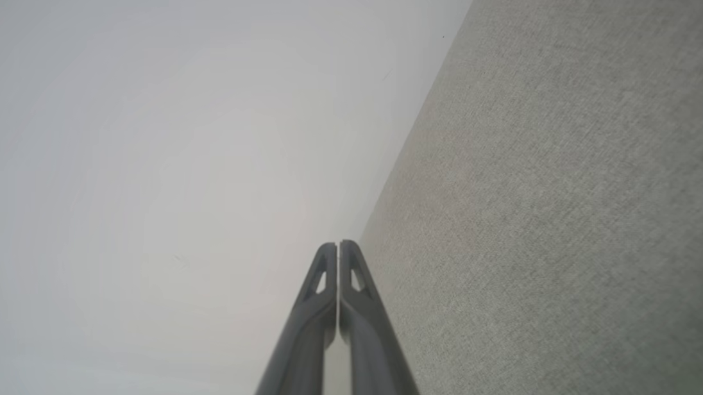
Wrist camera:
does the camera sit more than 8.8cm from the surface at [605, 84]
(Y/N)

Y

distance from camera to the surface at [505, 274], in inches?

7.4in

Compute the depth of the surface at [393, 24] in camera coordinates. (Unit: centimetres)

51.4cm

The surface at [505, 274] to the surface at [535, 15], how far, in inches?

7.2in

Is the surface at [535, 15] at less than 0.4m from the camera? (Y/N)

Y

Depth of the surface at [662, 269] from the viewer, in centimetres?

12.1cm

